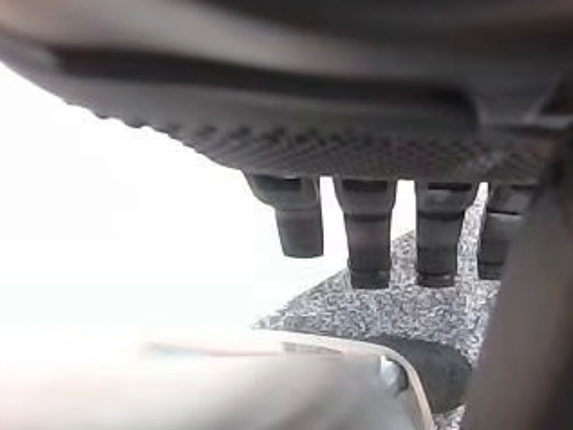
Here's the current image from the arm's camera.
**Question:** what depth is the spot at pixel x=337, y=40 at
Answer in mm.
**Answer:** 67

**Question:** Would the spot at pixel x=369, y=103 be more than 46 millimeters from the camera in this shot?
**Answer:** Yes

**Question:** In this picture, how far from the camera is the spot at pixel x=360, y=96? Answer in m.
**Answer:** 0.072

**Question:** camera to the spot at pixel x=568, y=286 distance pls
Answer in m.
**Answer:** 0.073

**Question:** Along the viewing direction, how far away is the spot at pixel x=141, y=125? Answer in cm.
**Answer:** 9.2

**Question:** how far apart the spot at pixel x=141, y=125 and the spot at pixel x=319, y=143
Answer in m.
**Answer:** 0.026

